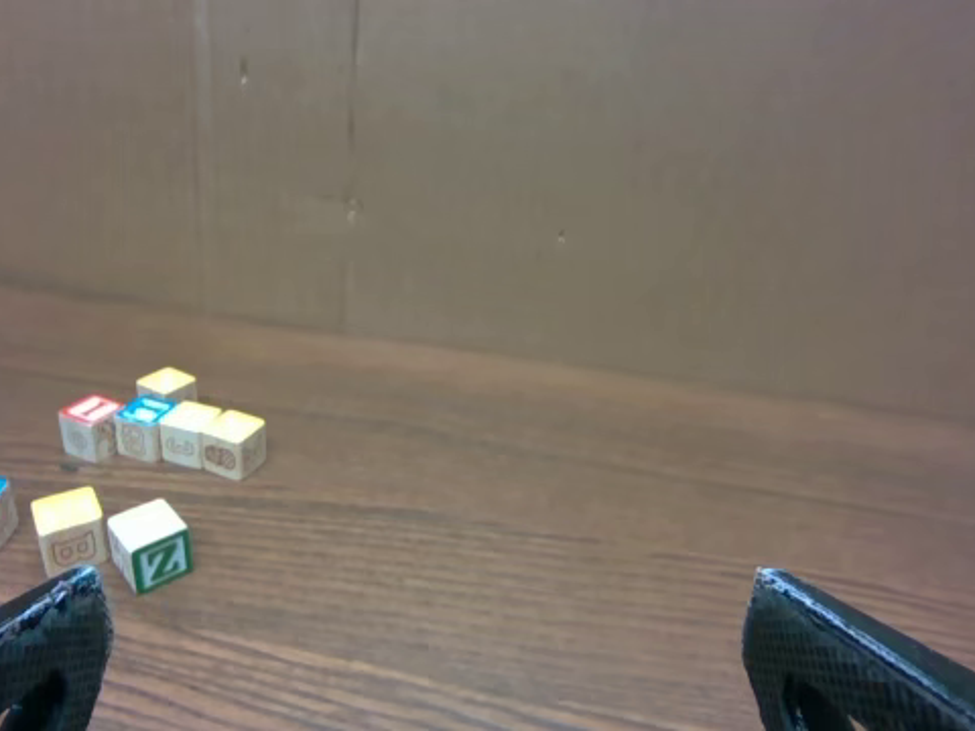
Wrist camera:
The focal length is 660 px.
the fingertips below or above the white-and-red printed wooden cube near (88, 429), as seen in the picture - below
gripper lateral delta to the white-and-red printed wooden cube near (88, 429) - left: 8 inches
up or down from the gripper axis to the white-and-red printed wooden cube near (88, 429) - down
